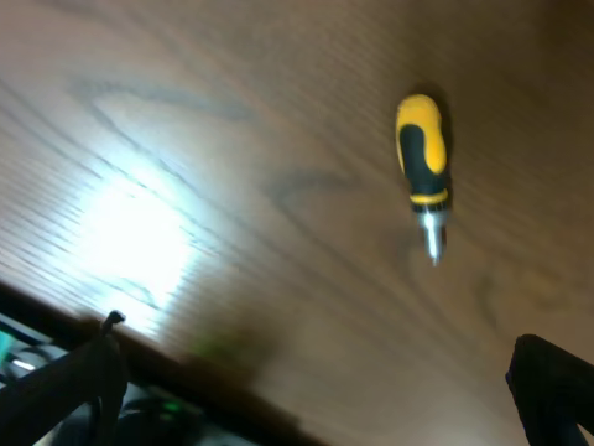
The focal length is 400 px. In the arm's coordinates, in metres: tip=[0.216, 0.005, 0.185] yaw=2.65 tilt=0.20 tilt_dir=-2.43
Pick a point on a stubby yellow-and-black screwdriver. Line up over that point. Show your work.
Stubby yellow-and-black screwdriver: pixel (418, 122)
Where the gripper would land: (295, 205)
Gap right in the image ≈ 0.074 m
Gap up in the image ≈ 0.058 m
Image right, in the arm's axes = (cos(yaw), sin(yaw)) = (cos(2.65), sin(2.65)) = (-0.882, 0.472)
Image up, in the arm's axes = (-sin(yaw), cos(yaw)) = (-0.472, -0.882)
Move = gap right · image right + gap up · image up = 0.074 · (-0.882, 0.472) + 0.058 · (-0.472, -0.882) = (-0.093, -0.016) m
Target = tip + move = (0.216, 0.005) + (-0.093, -0.016) = (0.123, -0.011) m
Distance to move = √((-0.093)² + (-0.016)²) = 0.094 m
Lined up before moving (within 0.02 m)? 0.094 ≥ 0.02, so no
